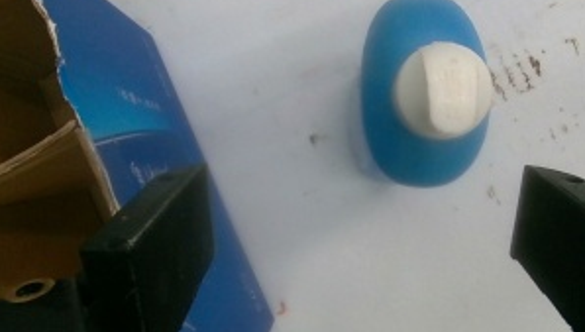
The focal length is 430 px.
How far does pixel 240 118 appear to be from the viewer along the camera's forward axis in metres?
0.34

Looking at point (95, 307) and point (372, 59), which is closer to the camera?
point (95, 307)

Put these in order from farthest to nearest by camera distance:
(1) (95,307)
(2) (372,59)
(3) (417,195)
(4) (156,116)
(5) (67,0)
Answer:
1. (3) (417,195)
2. (4) (156,116)
3. (5) (67,0)
4. (2) (372,59)
5. (1) (95,307)

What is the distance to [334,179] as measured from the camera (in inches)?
13.04

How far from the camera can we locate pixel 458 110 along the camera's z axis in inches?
5.18

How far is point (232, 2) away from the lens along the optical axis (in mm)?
335

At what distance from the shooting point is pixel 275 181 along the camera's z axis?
0.34m

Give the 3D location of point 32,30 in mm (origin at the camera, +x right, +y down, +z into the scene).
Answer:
(-163, -85, 280)

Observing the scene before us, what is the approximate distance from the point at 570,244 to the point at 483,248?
264mm

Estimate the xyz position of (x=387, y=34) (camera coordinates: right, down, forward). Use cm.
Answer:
(3.8, -5.2, 16.8)

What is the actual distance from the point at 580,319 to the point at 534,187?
1.14 inches

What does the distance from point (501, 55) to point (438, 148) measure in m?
0.22

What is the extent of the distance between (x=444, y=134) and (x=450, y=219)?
212mm

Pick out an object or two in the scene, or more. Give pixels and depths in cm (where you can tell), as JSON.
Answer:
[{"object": "open box", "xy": [24, 154]}, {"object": "blue bottle", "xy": [423, 87], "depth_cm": 13.5}]

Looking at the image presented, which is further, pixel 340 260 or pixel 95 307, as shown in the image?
pixel 340 260

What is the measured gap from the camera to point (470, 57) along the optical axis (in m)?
0.14

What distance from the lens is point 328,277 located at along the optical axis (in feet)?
1.09

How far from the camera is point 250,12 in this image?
13.16 inches
